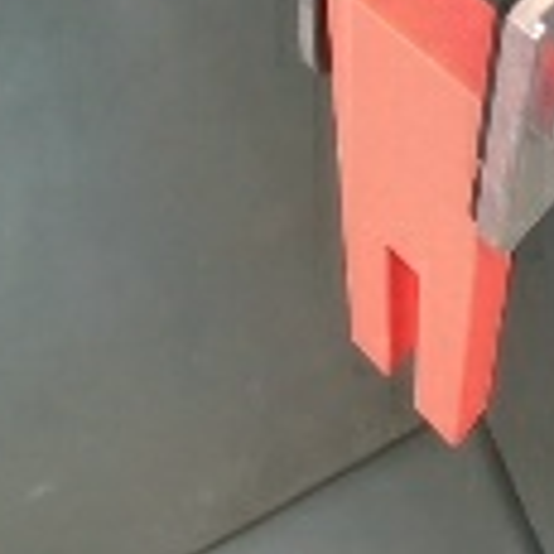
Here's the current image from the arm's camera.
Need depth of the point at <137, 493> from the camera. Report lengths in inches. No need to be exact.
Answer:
Estimated at 14 in.
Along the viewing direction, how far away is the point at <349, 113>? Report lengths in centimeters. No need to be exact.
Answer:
Its depth is about 16 cm.
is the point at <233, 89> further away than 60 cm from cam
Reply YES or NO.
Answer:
NO
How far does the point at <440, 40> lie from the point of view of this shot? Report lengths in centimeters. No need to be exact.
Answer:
It's 13 cm away.
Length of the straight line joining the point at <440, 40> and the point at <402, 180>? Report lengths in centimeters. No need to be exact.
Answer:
That's roughly 3 cm.
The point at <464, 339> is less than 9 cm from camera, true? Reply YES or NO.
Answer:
NO
